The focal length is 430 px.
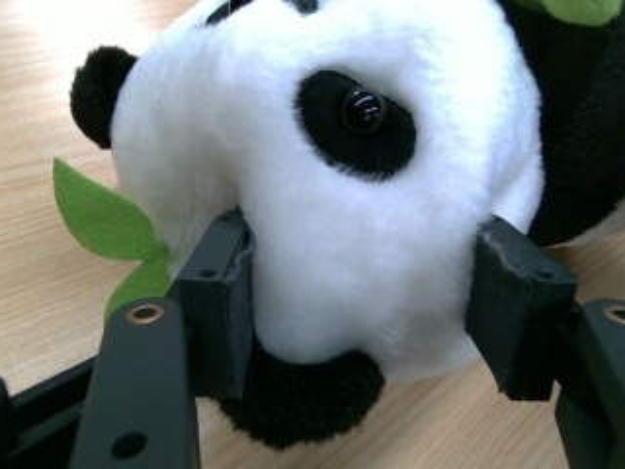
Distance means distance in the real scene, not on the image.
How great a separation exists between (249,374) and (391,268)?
0.03 metres

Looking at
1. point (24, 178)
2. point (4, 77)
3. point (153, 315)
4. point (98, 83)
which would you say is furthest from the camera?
point (4, 77)

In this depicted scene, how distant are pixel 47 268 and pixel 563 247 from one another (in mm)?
228

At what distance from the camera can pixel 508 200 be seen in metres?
0.09

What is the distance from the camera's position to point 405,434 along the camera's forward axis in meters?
0.14

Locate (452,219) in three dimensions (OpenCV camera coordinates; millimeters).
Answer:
(25, -3, 76)

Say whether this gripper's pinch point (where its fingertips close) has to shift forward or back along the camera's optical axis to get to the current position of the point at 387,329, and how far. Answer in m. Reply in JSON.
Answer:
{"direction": "back", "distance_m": 0.032}

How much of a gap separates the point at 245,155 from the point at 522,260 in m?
0.05

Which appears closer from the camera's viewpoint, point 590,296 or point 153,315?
point 153,315

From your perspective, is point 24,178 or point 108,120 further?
point 24,178

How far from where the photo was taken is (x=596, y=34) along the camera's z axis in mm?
108

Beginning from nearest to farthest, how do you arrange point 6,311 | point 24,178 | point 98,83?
1. point 98,83
2. point 6,311
3. point 24,178

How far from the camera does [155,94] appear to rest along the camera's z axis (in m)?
0.10

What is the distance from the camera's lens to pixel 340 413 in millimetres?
77

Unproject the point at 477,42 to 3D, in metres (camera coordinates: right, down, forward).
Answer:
(0.037, -0.043, 0.094)

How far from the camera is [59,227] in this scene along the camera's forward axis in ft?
0.52

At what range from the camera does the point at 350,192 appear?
76mm

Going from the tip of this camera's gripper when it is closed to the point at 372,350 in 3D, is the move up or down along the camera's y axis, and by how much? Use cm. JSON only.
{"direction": "down", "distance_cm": 2.0}

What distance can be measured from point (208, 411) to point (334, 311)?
0.08 metres

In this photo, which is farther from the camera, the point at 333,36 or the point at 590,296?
the point at 590,296

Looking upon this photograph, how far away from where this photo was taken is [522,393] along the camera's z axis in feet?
0.22

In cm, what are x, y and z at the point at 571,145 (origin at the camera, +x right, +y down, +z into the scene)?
(7.2, -2.5, 11.8)

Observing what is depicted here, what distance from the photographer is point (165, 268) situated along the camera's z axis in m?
0.13

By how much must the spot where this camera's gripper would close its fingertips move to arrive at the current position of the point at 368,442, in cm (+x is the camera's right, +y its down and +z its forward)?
(0.8, 6.7, 2.8)

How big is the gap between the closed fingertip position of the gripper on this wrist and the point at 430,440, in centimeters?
8.1

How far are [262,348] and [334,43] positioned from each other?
61 mm

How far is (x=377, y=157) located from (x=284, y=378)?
0.04m
